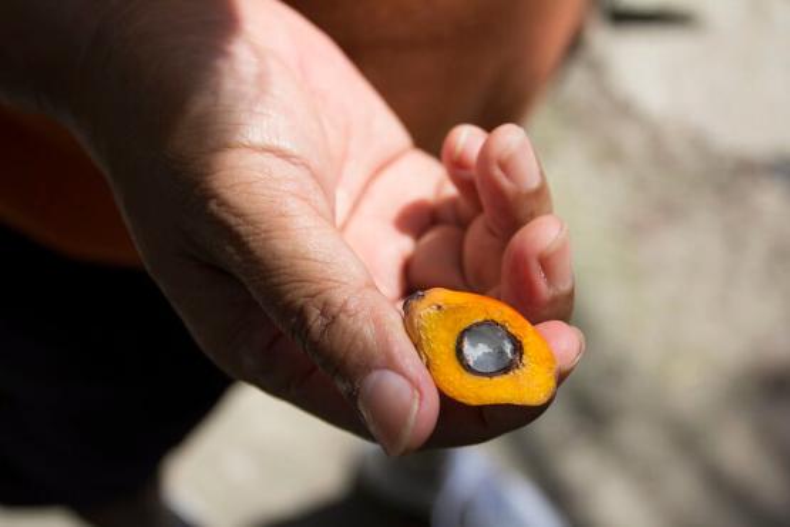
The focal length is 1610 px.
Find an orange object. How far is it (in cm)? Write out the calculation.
Location: (480, 349)
Endpoints: (404, 304), (553, 392)
Size in pixels = √((553 - 404)² + (392 - 304)²) = 173 px
Real size ≈ 3.7 cm
Distance from the camera = focal length × real size / size in pixels = 1610 × 3.7 / 173 = 34.4 cm
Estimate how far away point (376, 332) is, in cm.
32.1
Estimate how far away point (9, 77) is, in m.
0.387
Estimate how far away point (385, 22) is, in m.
0.405
